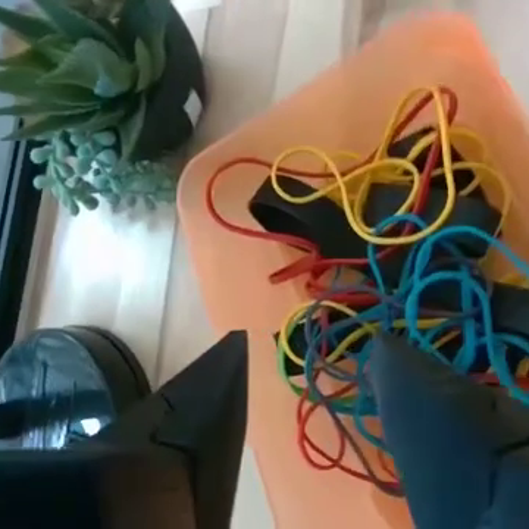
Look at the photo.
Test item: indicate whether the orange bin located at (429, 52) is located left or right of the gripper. right
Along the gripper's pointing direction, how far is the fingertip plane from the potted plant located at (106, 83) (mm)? 114 millimetres
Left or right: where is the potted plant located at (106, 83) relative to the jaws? left
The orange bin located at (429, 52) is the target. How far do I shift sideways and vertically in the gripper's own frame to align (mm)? 47 millimetres right, 70 millimetres up
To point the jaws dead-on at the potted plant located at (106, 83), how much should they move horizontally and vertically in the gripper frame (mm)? 78 millimetres left, 61 millimetres up
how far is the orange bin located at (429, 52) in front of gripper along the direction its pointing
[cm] 8.9 centimetres
